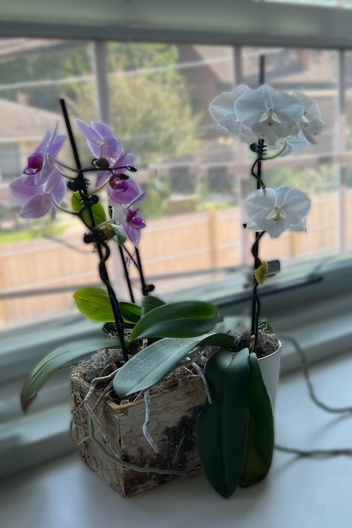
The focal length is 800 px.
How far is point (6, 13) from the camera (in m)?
1.305
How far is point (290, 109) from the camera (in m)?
0.939
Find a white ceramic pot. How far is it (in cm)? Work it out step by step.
Position in the image: (271, 373)
Opposite edges: (273, 412), (279, 343)
Span in the image = sqrt((279 - 273)^2 + (412 - 343)^2) = 69 px
True span ≈ 9.4 cm
Depth = focal length * true span / span in the image = 800 * 9.4 / 69 = 109.0 cm
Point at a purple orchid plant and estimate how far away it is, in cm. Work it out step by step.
Position in the image: (86, 199)
Opposite edges: (60, 102), (126, 360)
Span in the image = sqrt((126 - 60)^2 + (360 - 102)^2) = 266 px
True span ≈ 32.0 cm
Depth = focal length * true span / span in the image = 800 * 32.0 / 266 = 96.2 cm
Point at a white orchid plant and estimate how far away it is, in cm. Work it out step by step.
Position in the image: (176, 322)
Opposite edges: (214, 101), (220, 493)
Span in the image = sqrt((220 - 214)^2 + (493 - 101)^2) = 392 px
True span ≈ 49.7 cm
Depth = focal length * true span / span in the image = 800 * 49.7 / 392 = 101.4 cm
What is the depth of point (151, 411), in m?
1.024
